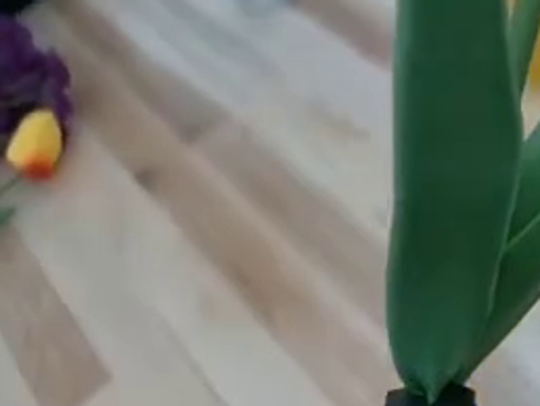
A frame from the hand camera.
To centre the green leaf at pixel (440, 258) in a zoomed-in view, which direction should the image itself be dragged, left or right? Left.
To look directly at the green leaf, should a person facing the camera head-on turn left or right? Left.
